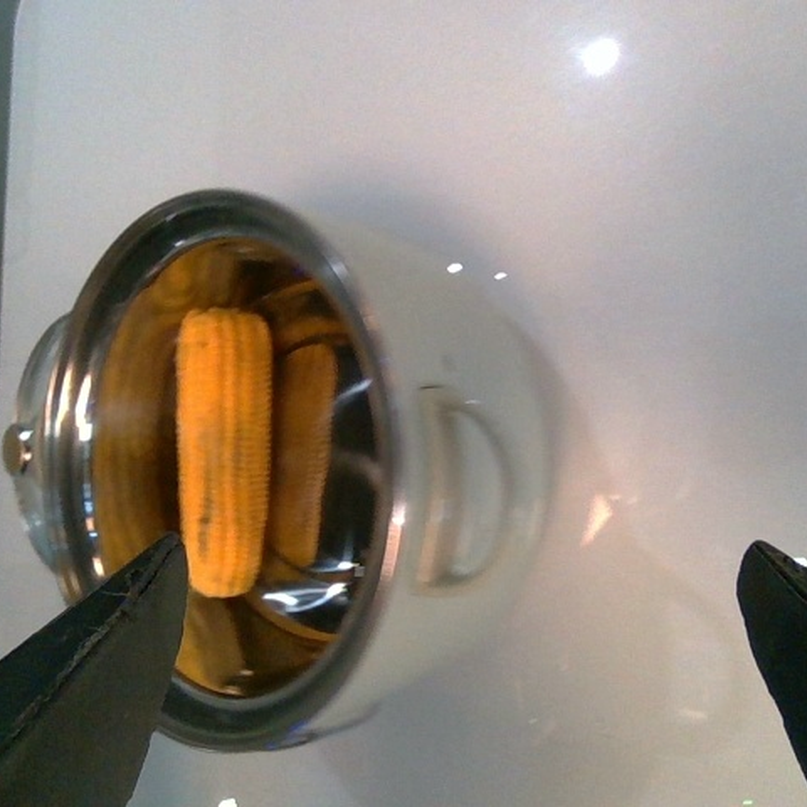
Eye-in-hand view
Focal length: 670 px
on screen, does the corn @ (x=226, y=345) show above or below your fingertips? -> Above
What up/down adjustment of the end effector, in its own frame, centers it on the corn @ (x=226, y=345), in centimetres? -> 7.1 cm down
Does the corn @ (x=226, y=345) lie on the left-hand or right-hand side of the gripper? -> Left
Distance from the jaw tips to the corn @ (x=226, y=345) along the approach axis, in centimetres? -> Approx. 23.3 cm
